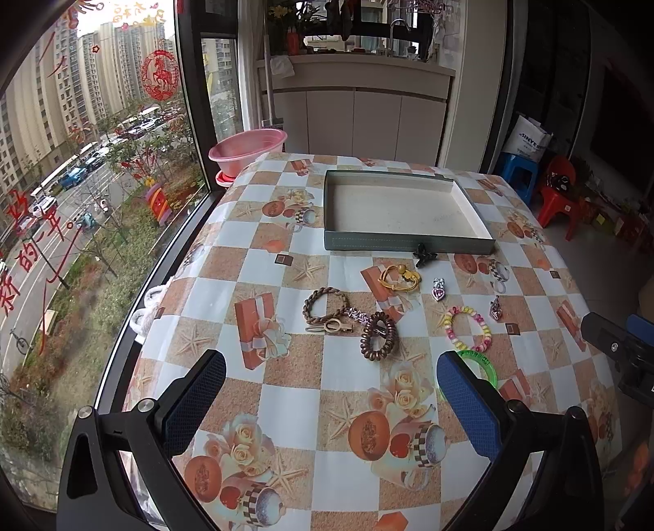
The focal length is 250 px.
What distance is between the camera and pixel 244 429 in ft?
0.70

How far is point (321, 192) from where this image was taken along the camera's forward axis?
493mm

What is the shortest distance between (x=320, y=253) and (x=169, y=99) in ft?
3.50

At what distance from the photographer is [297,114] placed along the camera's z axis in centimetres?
132.9

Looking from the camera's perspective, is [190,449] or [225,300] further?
[225,300]

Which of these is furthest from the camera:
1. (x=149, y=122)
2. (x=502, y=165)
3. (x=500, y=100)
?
(x=502, y=165)

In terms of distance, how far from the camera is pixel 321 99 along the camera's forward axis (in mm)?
1241

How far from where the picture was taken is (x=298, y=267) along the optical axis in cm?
35.8

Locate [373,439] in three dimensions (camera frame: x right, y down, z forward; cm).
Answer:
(4.3, 15.9, 21.1)

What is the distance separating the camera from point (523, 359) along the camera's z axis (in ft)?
0.83

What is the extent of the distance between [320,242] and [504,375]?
1.085 ft

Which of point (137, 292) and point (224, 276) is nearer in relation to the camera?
point (224, 276)

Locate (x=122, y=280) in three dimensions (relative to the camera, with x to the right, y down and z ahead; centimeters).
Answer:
(-76.6, 0.2, 70.0)

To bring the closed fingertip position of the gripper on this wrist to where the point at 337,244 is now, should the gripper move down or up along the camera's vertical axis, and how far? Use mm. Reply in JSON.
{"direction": "up", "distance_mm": 87}

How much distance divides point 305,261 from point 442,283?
0.20m

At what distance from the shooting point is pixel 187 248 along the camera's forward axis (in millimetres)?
967

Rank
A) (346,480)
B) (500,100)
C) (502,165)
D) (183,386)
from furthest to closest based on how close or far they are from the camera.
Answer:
(502,165)
(500,100)
(346,480)
(183,386)

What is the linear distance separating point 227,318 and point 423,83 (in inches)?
62.63

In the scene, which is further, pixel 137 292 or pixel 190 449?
pixel 137 292

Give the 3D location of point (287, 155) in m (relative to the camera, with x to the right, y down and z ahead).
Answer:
(-0.113, -0.336, 0.617)

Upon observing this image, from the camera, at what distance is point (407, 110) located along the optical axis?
1238 millimetres

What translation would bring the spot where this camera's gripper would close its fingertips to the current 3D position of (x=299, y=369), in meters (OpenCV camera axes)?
(-0.033, 0.064, 0.133)

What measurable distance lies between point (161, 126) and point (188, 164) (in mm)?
281

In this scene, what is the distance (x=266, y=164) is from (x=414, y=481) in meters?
0.67

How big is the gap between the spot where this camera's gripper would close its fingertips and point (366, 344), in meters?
0.15

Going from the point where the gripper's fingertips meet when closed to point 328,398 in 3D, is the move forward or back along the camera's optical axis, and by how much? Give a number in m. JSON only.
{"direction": "forward", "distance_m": 0.112}

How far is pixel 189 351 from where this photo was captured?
259mm
